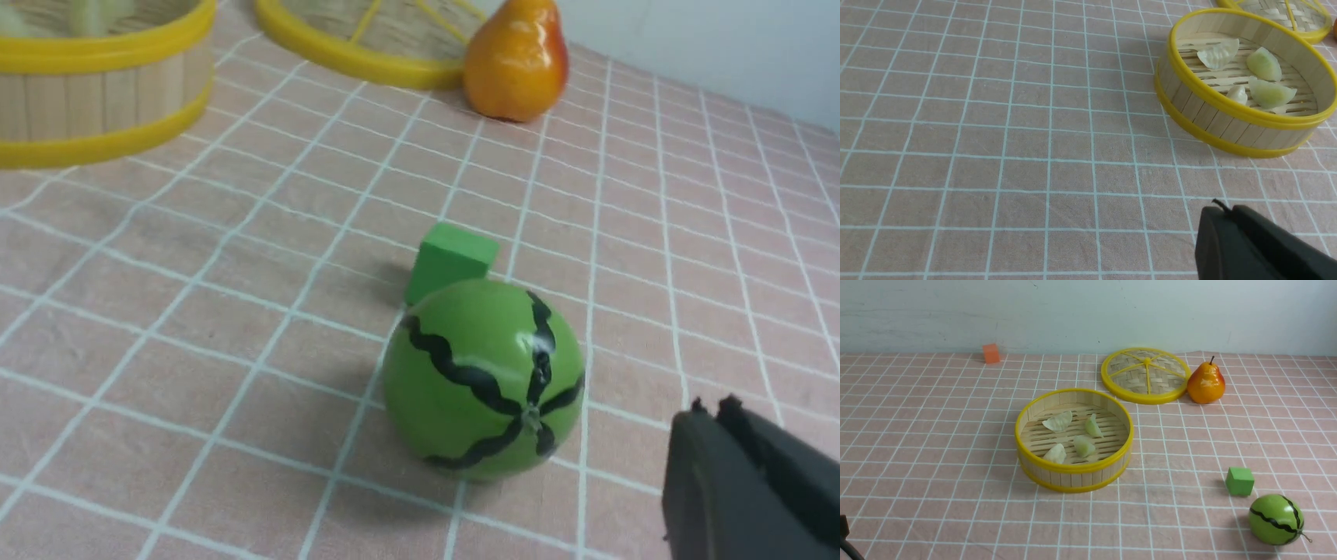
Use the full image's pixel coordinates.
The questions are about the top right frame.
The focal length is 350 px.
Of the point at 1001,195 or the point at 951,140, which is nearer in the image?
the point at 1001,195

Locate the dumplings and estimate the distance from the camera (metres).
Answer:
(1264, 64), 0.460 metres

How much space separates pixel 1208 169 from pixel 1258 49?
0.202 metres

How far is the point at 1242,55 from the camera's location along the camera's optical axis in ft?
1.637

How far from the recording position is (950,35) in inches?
18.51

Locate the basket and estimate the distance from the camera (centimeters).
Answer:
(1228, 106), 37.4 centimeters

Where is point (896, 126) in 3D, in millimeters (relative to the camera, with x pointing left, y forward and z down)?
(202, 368, -18)

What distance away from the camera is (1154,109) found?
0.442 meters

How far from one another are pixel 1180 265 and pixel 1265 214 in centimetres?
11.8

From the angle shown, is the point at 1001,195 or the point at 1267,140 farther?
the point at 1267,140

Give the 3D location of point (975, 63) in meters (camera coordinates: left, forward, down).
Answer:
(0.146, 0.446, -0.103)

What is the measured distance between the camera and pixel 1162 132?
1.375 ft

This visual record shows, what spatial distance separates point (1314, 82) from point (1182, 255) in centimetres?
31.2

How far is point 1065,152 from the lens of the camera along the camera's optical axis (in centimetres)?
38.0

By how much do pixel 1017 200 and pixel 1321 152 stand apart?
1.228 feet

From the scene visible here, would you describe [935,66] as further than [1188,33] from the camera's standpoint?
No

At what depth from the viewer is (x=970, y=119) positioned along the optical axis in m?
0.388

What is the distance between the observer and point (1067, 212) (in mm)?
336

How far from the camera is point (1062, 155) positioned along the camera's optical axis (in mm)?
377
